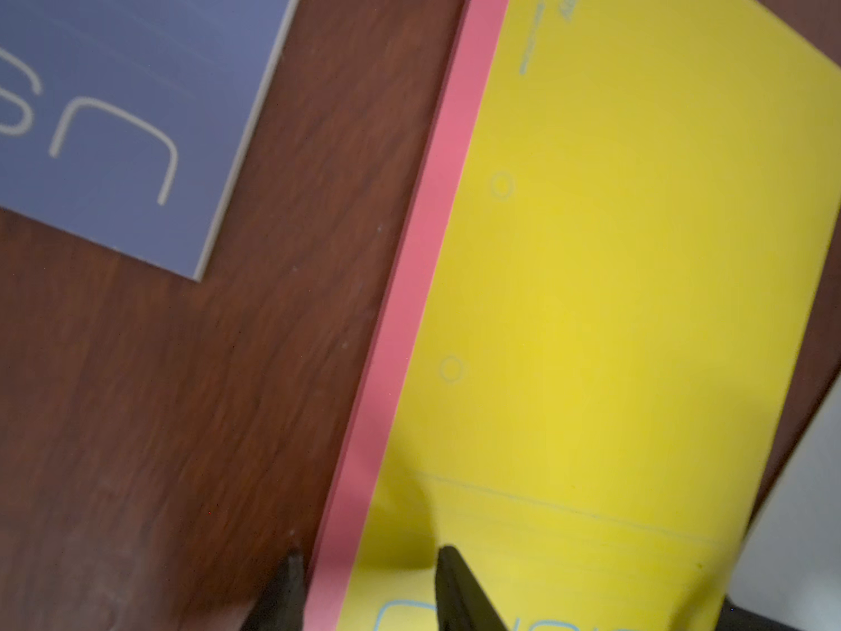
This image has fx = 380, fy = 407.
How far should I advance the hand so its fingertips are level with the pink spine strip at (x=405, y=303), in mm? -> About 30 millimeters.
